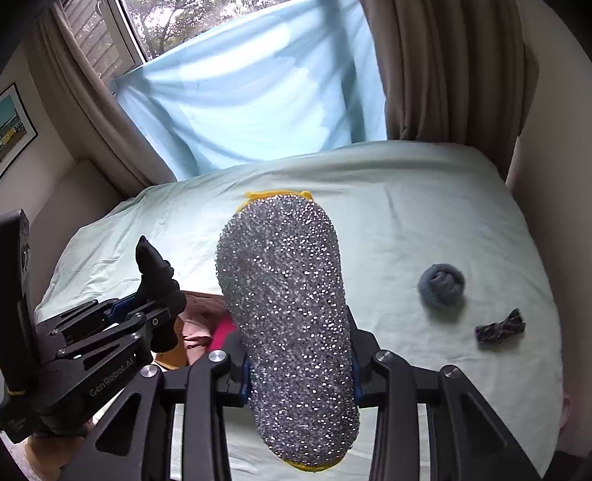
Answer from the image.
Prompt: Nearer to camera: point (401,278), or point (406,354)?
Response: Closer: point (406,354)

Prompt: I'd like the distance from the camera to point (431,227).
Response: It's about 46.7 centimetres away.

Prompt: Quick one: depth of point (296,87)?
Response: About 78.6 centimetres from the camera.

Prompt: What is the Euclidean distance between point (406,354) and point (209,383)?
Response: 37.3 centimetres or so.

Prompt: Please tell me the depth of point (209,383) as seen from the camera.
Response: Estimated at 6.1 centimetres.

